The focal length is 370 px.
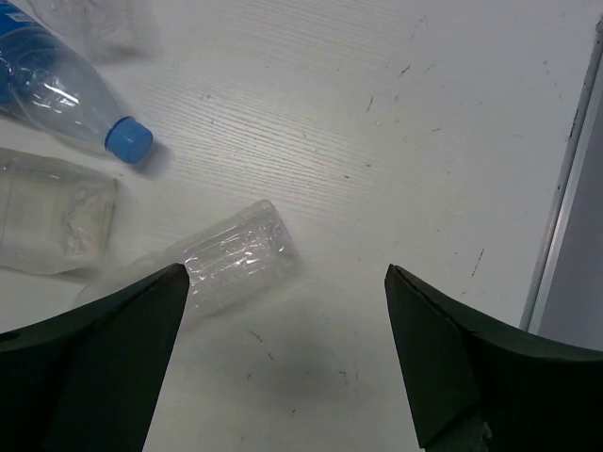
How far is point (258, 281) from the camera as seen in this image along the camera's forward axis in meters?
0.324

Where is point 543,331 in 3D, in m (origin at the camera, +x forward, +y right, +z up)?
(0.344, 0.227, -0.094)

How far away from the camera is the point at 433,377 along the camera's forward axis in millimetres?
97

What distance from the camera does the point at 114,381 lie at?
0.092m

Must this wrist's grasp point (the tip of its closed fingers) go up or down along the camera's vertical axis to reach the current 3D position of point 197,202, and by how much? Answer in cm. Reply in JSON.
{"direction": "up", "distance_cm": 4.2}

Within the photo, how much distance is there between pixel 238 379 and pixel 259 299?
7.3 cm

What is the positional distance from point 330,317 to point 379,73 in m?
0.222

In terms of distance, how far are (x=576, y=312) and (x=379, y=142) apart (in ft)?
0.812

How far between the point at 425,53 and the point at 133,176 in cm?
28.1

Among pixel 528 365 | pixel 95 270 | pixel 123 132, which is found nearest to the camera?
pixel 528 365

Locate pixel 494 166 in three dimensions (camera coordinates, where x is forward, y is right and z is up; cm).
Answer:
(33.4, 17.5, 6.0)

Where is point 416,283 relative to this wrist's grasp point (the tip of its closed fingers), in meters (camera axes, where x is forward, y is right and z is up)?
(-0.029, 0.044, 0.000)

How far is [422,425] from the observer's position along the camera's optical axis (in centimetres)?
10.7

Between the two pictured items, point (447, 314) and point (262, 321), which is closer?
point (447, 314)

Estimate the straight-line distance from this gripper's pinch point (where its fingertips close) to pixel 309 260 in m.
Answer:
0.178

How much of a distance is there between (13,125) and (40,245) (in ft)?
0.398

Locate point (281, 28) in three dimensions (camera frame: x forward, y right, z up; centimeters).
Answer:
(32.3, -1.8, 17.9)

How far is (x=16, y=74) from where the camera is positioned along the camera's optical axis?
0.271m

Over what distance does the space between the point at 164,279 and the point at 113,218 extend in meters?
0.228

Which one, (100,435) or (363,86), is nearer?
(100,435)

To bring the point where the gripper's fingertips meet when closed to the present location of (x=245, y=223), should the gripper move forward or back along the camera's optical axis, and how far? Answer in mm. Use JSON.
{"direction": "forward", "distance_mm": 174}

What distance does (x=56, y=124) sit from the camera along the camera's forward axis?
282mm

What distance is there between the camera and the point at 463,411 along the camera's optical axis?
0.080 m

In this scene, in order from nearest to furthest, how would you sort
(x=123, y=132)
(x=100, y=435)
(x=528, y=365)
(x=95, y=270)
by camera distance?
(x=528, y=365), (x=100, y=435), (x=123, y=132), (x=95, y=270)

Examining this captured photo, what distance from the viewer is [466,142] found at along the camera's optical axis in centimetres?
33.2

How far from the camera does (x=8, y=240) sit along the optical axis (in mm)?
270
